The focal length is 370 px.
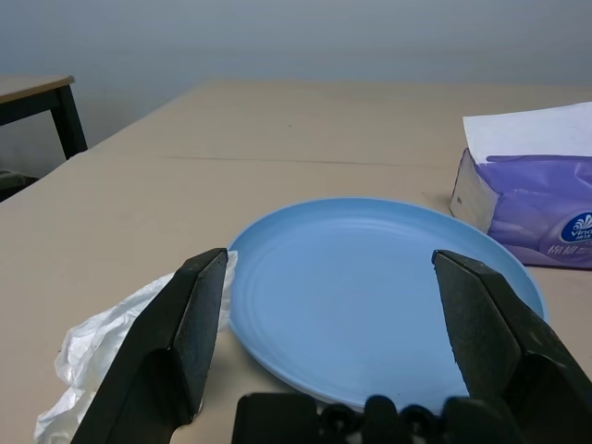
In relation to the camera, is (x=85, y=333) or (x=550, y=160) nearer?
(x=85, y=333)

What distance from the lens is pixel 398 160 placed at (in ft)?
1.485

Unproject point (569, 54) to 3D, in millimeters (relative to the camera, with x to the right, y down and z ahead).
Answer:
(880, -546, 1162)

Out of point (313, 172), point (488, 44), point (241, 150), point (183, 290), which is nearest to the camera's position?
point (183, 290)

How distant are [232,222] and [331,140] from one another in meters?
0.261

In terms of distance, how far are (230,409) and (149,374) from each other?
0.357 ft

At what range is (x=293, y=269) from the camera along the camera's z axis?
0.804 ft

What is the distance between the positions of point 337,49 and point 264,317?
48.81 inches

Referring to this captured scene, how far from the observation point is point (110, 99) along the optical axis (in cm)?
148.4

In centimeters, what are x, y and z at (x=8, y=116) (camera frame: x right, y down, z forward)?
(-71.1, -26.4, 88.5)

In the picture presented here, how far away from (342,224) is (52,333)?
20.5 centimetres

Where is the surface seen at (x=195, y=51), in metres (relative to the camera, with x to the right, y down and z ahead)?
(-0.374, -0.635, 1.333)

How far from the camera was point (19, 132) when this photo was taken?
170.2 centimetres

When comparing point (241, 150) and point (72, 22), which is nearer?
point (241, 150)

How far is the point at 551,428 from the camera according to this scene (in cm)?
6.8

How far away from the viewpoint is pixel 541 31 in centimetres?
113.8

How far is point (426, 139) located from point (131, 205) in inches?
15.98

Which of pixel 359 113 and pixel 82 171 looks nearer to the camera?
pixel 82 171

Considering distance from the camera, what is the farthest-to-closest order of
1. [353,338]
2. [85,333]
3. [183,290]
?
[353,338], [85,333], [183,290]

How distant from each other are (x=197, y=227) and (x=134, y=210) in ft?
0.239

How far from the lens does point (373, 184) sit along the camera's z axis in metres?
0.389

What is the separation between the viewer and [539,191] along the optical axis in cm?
24.2

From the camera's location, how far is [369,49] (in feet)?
4.039
